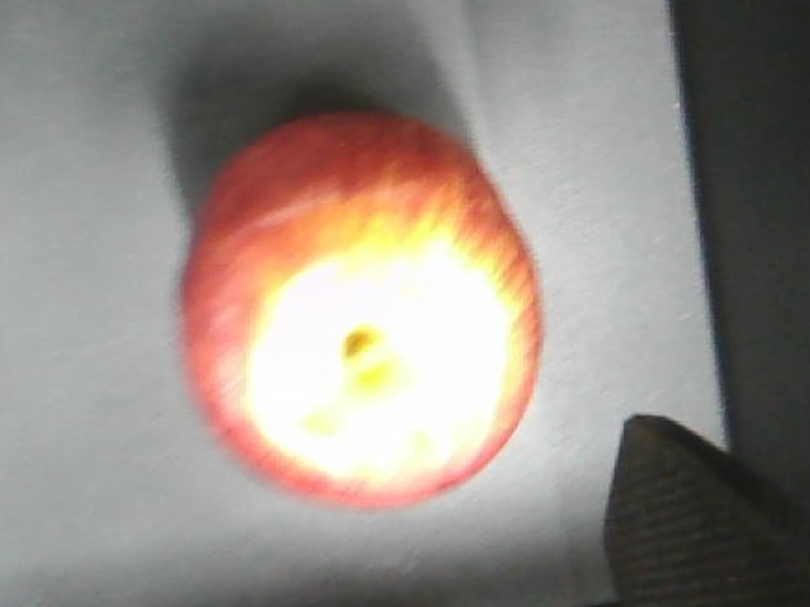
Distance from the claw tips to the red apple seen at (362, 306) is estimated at 5.0cm.
